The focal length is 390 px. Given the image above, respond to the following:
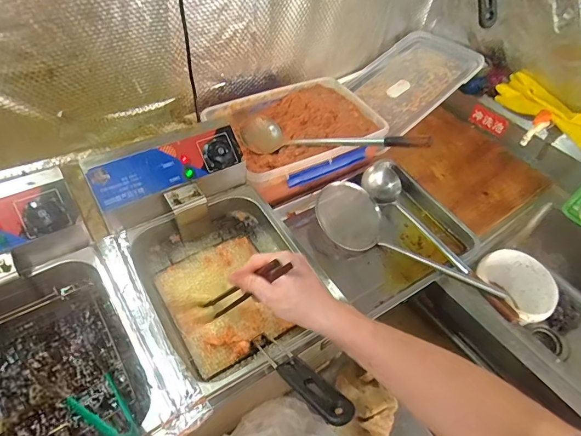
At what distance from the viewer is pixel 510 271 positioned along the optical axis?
1.009 m

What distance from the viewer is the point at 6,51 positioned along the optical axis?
66.1 cm

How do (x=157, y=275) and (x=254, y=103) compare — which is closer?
(x=157, y=275)

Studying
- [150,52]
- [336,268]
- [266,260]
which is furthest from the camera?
[336,268]

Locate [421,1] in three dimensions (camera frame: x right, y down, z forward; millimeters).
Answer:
(364, -601, 1074)

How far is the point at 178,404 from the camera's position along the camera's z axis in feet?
1.639

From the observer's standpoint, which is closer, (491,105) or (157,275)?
(157,275)

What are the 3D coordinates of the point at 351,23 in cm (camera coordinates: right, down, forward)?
(15.9, -51.0, 101.6)

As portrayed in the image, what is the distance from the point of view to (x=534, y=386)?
29.15 inches

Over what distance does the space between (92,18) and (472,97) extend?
37.90 inches

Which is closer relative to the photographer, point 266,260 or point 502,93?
point 266,260

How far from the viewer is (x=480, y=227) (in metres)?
0.979

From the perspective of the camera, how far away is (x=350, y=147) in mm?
877

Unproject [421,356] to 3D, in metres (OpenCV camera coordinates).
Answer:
(0.140, 0.147, 0.412)

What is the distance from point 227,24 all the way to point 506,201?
0.799 metres

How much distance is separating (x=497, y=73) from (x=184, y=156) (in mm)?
888

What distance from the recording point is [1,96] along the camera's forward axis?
0.704m

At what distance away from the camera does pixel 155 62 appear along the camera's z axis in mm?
831

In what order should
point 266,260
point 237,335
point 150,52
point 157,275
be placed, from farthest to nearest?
1. point 150,52
2. point 157,275
3. point 237,335
4. point 266,260

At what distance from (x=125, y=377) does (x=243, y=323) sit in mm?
183

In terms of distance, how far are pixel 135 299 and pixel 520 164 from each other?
101.4 centimetres

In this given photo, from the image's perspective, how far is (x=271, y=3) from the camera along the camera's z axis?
34.26 inches

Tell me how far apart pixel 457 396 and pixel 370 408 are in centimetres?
26.5
